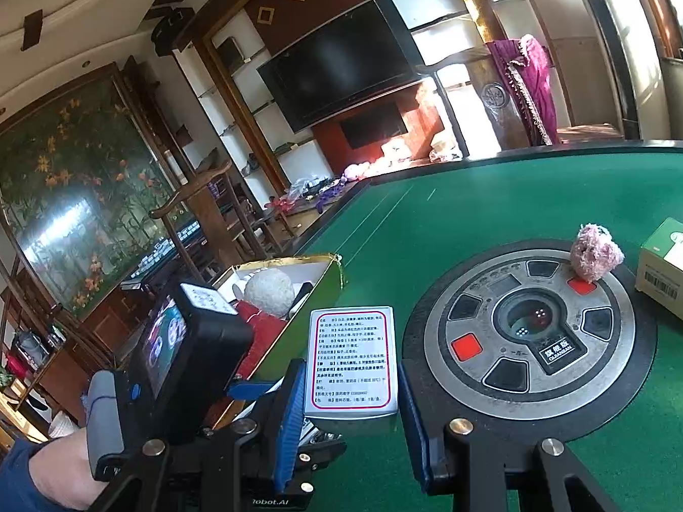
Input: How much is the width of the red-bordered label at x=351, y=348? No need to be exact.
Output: About 35 millimeters across.
